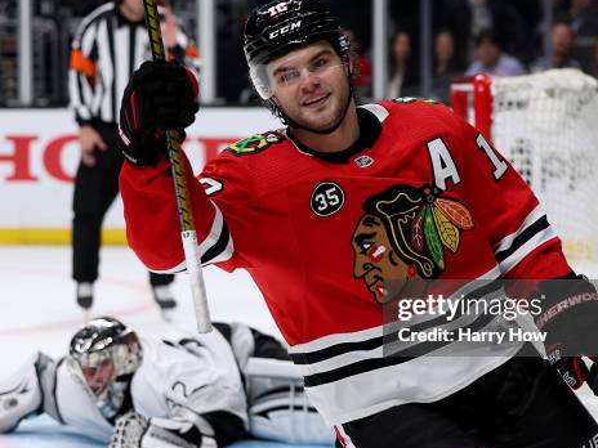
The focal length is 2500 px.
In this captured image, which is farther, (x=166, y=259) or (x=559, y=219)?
(x=559, y=219)

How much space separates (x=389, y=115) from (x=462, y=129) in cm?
11

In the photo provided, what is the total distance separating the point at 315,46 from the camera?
3.44m

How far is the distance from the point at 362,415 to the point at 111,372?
2538mm

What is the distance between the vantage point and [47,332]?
893 cm

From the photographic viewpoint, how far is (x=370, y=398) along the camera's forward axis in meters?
3.35

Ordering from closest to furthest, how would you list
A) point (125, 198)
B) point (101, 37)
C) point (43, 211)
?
1. point (125, 198)
2. point (101, 37)
3. point (43, 211)

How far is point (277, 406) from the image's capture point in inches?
234

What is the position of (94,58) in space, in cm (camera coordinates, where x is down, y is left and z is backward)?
(-62, 76, -934)

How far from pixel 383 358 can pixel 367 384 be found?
4 centimetres

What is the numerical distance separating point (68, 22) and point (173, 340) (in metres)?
8.71

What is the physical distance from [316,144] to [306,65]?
112 millimetres

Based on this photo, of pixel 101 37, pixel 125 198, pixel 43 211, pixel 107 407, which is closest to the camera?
pixel 125 198

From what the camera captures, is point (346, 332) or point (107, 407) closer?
point (346, 332)

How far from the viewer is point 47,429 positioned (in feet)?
21.2

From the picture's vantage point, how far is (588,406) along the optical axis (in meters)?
6.07

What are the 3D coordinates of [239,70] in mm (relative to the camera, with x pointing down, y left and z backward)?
(-842, 328, -13652)

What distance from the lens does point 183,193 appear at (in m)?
3.21

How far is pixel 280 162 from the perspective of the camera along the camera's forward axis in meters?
3.39

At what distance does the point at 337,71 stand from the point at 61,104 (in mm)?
9603

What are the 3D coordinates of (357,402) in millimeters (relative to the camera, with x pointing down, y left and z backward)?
(240, -79, -3358)

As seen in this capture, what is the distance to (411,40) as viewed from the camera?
13918 mm
